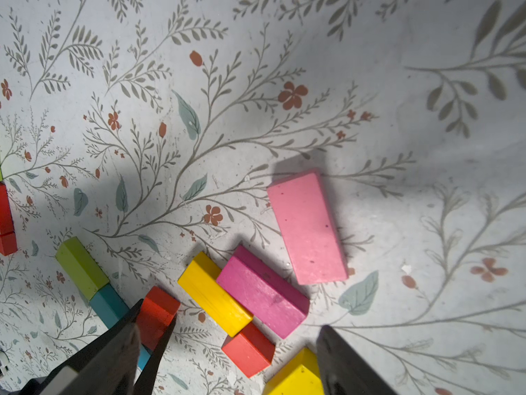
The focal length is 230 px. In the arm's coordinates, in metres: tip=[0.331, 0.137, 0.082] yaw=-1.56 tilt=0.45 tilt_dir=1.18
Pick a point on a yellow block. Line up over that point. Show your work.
Yellow block: at (197, 283)
Where the gripper would land: (276, 252)
Offset right in the picture ~ -0.055 m
Offset up in the picture ~ -0.029 m
Picture right, in the arm's axes = (cos(yaw), sin(yaw)) = (cos(-1.56), sin(-1.56)) = (0.011, -1.000)
Picture up, in the arm's axes = (-sin(yaw), cos(yaw)) = (1.000, 0.011)
Move = offset right * picture right + offset up * picture up = -0.055 * (0.011, -1.000) + (-0.029) * (1.000, 0.011) = (-0.030, 0.055) m
Target = tip + move = (0.331, 0.137) + (-0.030, 0.055) = (0.301, 0.192) m
Distance to move = sqrt((-0.030)**2 + 0.055**2) = 0.063 m
Lined up before moving (within 0.02 m)? 0.063 >= 0.02, so no
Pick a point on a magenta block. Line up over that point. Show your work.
Magenta block: at (248, 280)
Where the gripper would land: (276, 252)
Offset right in the picture ~ -0.014 m
Offset up in the picture ~ -0.016 m
Picture right, in the arm's axes = (cos(yaw), sin(yaw)) = (cos(-1.56), sin(-1.56)) = (0.011, -1.000)
Picture up, in the arm's axes = (-sin(yaw), cos(yaw)) = (1.000, 0.011)
Move = offset right * picture right + offset up * picture up = -0.014 * (0.011, -1.000) + (-0.016) * (1.000, 0.011) = (-0.016, 0.014) m
Target = tip + move = (0.331, 0.137) + (-0.016, 0.014) = (0.315, 0.151) m
Distance to move = sqrt((-0.016)**2 + 0.014**2) = 0.021 m
Lined up before moving (within 0.02 m)? 0.021 >= 0.02, so no
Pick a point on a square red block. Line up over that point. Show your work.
Square red block: at (248, 349)
Where the gripper would land: (276, 252)
Offset right in the picture ~ -0.013 m
Offset up in the picture ~ -0.073 m
Picture right, in the arm's axes = (cos(yaw), sin(yaw)) = (cos(-1.56), sin(-1.56)) = (0.011, -1.000)
Picture up, in the arm's axes = (-sin(yaw), cos(yaw)) = (1.000, 0.011)
Move = offset right * picture right + offset up * picture up = -0.013 * (0.011, -1.000) + (-0.073) * (1.000, 0.011) = (-0.073, 0.012) m
Target = tip + move = (0.331, 0.137) + (-0.073, 0.012) = (0.258, 0.149) m
Distance to move = sqrt((-0.073)**2 + 0.012**2) = 0.074 m
Lined up before moving (within 0.02 m)? 0.074 >= 0.02, so no
